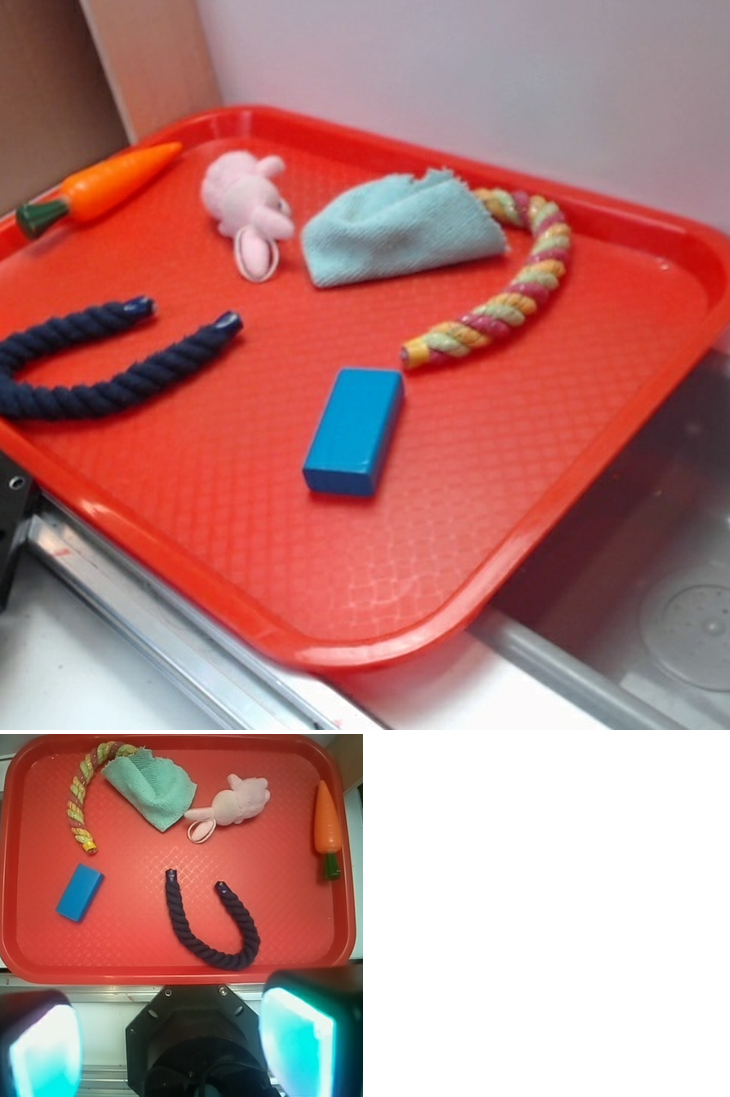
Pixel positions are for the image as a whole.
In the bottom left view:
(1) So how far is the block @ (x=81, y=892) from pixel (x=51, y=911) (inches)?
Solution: 1.8 inches
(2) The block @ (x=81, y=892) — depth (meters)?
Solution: 0.270 meters
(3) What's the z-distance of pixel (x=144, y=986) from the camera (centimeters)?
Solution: 27.8 centimeters
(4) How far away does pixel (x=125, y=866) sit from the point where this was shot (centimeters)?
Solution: 29.0 centimeters
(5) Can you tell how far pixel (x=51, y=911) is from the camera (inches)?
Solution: 11.1 inches
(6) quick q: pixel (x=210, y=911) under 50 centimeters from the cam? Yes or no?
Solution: yes
